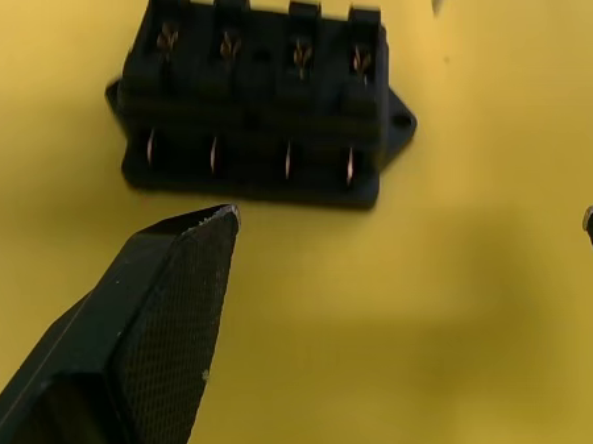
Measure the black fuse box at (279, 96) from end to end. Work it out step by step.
Physical size ≈ 7.8 cm
Edges: (113, 82), (406, 108)
Size in the image = sqrt((406 - 113)^2 + (108 - 82)^2) = 294 px
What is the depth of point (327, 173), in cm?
13.6
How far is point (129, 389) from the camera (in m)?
0.06
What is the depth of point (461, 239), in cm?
13.8
